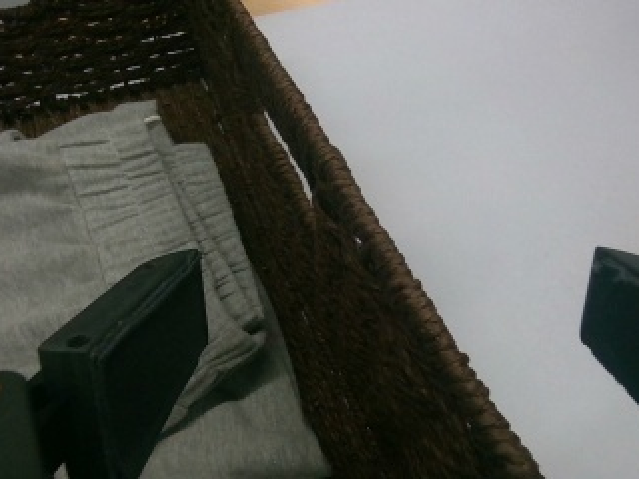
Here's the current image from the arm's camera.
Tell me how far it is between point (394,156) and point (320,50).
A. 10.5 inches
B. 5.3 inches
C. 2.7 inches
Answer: B
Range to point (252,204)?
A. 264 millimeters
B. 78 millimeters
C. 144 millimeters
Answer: A
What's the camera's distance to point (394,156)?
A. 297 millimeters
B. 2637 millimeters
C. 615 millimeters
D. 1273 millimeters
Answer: A
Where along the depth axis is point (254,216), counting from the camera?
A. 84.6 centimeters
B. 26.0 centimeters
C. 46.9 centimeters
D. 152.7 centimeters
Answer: B
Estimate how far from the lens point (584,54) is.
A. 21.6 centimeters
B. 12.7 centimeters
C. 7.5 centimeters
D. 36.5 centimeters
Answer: D
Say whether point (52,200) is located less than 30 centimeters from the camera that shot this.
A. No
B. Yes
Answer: B
